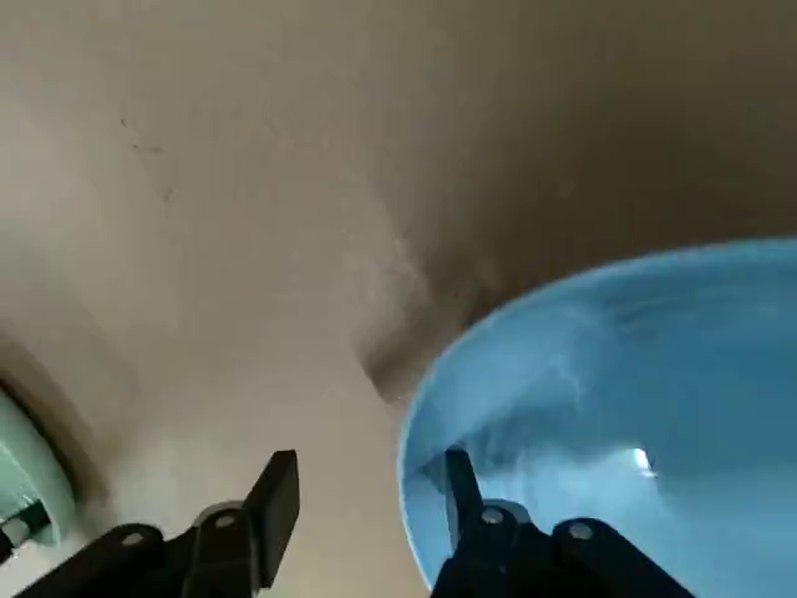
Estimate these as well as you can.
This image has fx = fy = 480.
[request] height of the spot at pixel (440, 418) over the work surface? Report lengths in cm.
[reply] 1.7 cm.
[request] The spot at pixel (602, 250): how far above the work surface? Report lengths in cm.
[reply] 0.0 cm.
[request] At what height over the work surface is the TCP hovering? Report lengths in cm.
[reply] 1.8 cm.
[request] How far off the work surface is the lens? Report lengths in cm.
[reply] 11.0 cm.
